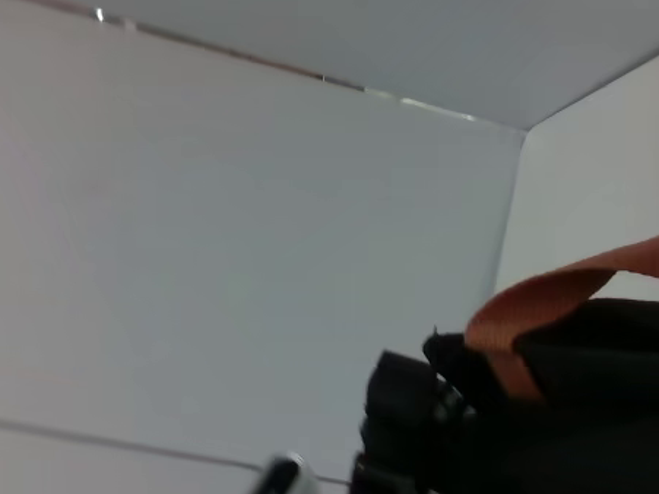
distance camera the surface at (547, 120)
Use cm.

About 90.2 centimetres

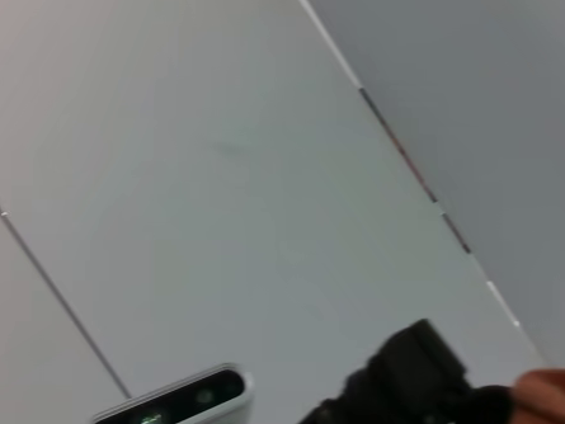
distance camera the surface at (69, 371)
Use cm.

About 79.1 centimetres

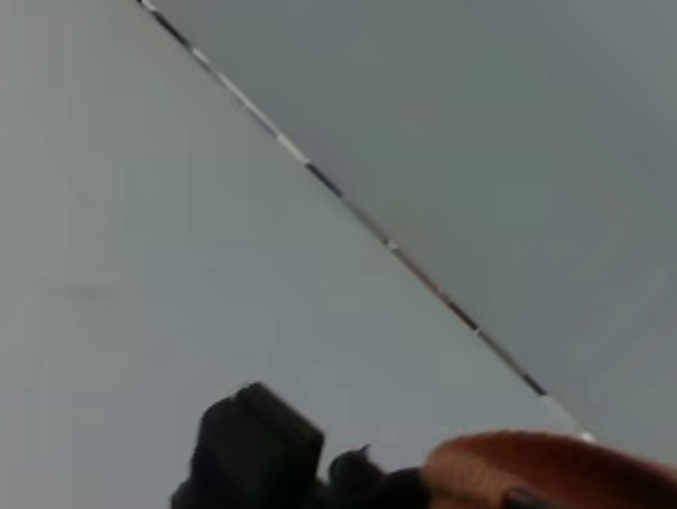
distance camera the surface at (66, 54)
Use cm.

About 94.6 centimetres

